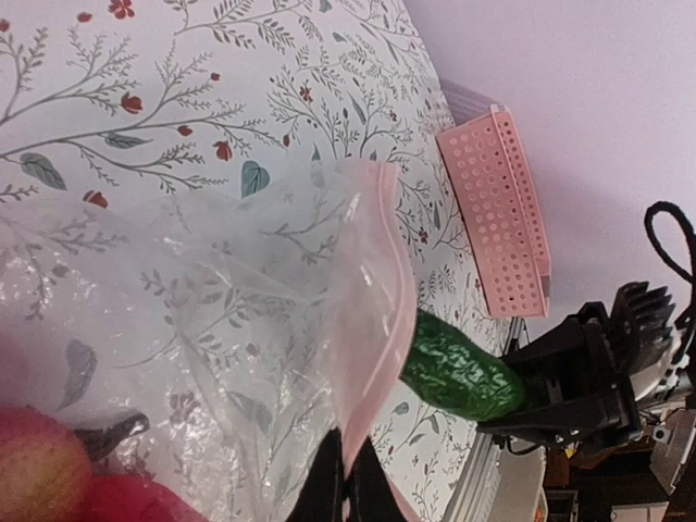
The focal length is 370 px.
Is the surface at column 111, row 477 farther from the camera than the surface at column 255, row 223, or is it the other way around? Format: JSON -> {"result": "surface at column 255, row 223"}
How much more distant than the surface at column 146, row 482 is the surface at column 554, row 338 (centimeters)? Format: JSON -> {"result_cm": 9.3}
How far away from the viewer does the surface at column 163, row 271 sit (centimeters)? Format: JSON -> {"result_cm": 14.8}
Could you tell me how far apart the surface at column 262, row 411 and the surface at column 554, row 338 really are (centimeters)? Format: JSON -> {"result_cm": 18.1}
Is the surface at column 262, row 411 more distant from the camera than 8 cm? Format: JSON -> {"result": true}
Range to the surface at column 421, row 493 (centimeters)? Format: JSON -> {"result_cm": 27.9}
